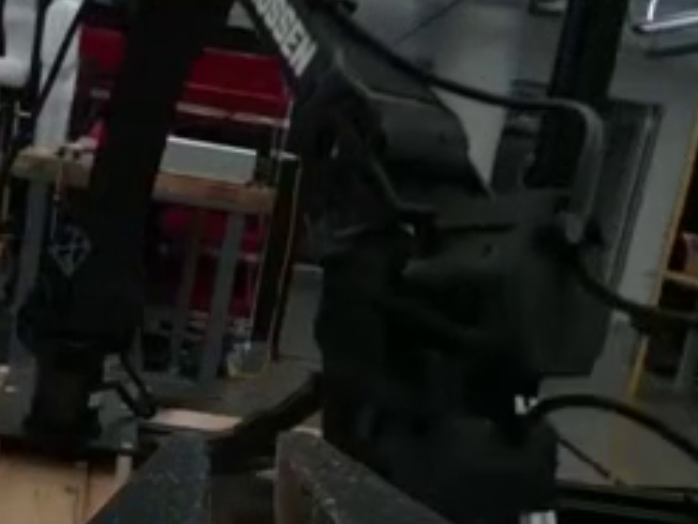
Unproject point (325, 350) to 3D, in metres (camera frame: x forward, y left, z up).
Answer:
(0.439, 0.013, -0.043)

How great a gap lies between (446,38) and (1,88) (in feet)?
10.467

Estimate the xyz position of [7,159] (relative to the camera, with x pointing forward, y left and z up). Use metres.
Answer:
(2.285, 0.891, 0.272)

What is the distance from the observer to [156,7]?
601 mm

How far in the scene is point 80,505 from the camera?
1.992 feet

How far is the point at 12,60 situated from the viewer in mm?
2449

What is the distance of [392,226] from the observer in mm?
421

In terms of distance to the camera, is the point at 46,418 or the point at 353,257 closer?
the point at 353,257

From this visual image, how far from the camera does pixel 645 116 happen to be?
5134 mm

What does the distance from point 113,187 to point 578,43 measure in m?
0.373

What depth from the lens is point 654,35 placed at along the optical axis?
5.172 metres

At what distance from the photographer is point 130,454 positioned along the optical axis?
27.34 inches

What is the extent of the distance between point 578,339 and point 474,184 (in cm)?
9.4

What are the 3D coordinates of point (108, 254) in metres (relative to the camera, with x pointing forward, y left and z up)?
(0.667, 0.181, 0.006)

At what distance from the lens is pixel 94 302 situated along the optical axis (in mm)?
679

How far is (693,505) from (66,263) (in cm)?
55.3

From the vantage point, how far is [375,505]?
8.4cm

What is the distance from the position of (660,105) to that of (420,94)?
4.964 metres

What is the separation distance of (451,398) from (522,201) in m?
0.087
